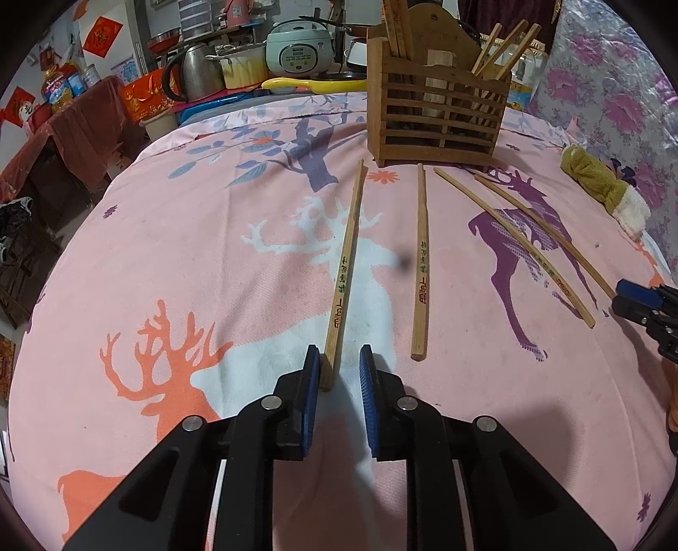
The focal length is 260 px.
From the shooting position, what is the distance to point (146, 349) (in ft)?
0.407

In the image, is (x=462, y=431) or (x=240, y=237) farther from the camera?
(x=240, y=237)

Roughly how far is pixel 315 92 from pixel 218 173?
0.429 metres

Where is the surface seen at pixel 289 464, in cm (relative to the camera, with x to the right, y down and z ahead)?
(-2.3, 7.7, 9.4)

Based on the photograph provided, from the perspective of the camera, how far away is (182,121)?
627 millimetres

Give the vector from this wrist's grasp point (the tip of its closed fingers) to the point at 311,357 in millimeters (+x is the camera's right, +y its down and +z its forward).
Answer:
(-12, -5, -21)

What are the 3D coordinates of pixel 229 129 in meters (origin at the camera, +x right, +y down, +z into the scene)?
(-0.183, -0.263, 0.343)

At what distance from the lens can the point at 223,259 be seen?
6.51 inches

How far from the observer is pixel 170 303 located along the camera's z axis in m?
0.144

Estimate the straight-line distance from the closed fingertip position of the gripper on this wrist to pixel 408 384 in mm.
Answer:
37

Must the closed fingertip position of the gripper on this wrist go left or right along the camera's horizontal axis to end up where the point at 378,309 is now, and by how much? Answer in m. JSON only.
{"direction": "right", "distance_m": 0.021}

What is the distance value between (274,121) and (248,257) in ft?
0.987

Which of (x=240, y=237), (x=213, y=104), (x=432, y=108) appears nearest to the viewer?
(x=240, y=237)

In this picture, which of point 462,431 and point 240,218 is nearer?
point 462,431

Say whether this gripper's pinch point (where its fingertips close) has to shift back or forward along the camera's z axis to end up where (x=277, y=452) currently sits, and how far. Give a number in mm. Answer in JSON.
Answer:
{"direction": "back", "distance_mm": 68}

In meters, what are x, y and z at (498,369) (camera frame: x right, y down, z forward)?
(0.087, 0.044, 0.120)

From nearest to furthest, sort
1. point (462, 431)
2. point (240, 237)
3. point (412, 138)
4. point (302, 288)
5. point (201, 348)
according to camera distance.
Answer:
point (462, 431) < point (201, 348) < point (302, 288) < point (240, 237) < point (412, 138)

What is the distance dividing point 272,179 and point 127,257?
0.503 ft

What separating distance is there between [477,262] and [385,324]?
86mm

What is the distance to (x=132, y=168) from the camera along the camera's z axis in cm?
30.1

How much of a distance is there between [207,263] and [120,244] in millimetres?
126

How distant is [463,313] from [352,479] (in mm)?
108

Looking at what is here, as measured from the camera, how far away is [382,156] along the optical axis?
23.8cm

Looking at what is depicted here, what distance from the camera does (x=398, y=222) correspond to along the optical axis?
7.36 inches

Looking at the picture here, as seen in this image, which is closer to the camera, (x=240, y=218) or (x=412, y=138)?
(x=240, y=218)

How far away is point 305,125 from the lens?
31.9 centimetres

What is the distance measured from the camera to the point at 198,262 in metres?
0.164
